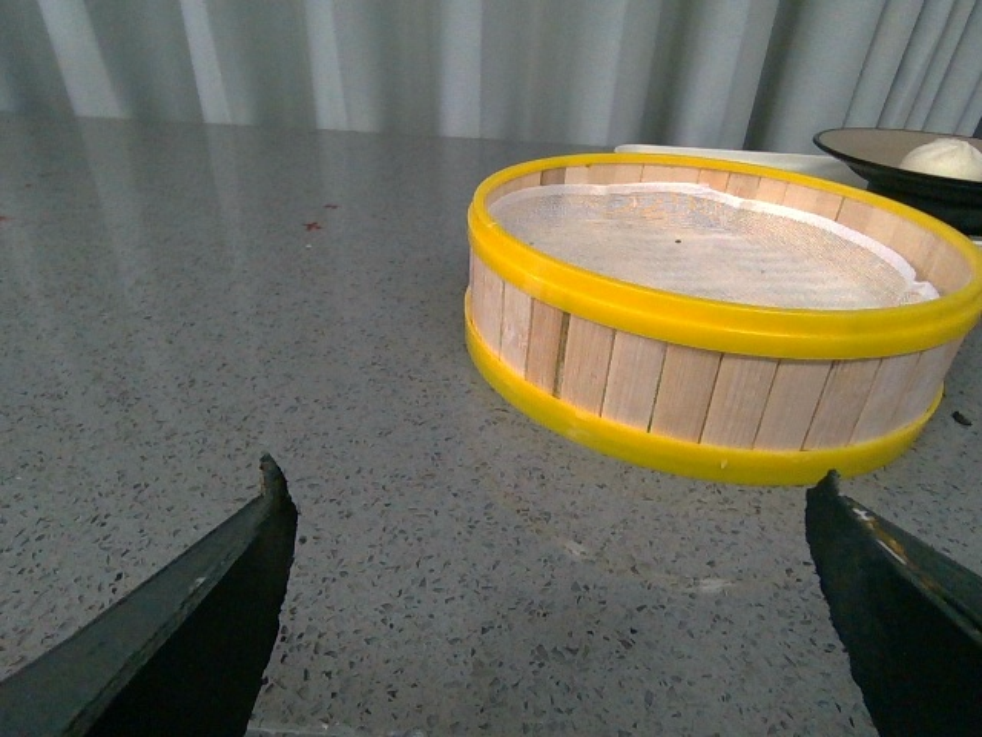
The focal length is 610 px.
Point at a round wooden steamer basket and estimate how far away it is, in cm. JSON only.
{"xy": [672, 383], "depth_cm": 20.5}
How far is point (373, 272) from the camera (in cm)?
37.0
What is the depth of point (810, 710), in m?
0.15
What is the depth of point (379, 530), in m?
0.19
